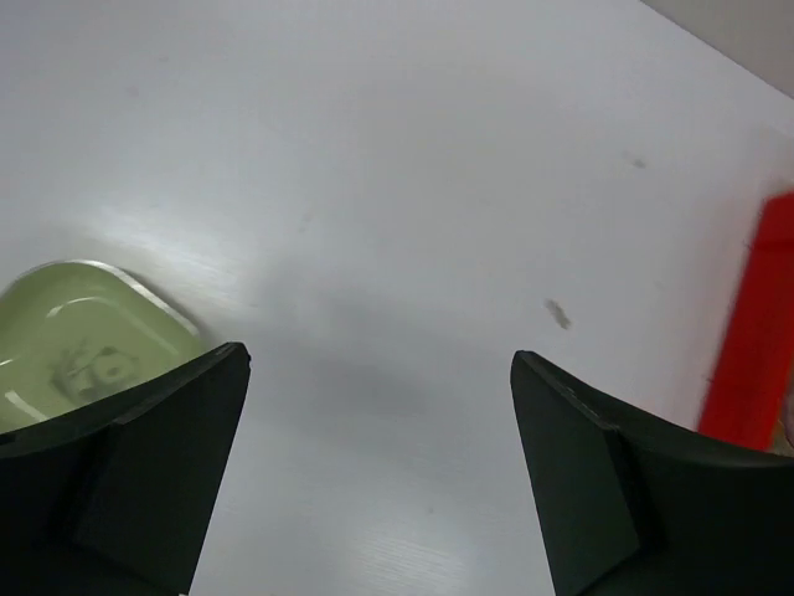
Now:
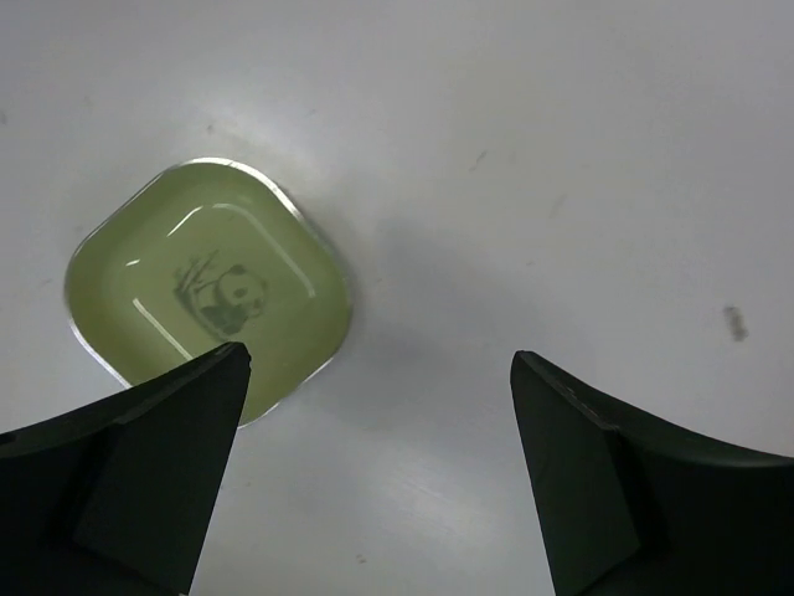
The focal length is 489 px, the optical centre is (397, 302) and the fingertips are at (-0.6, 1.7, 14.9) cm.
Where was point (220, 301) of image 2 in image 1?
[95, 382]
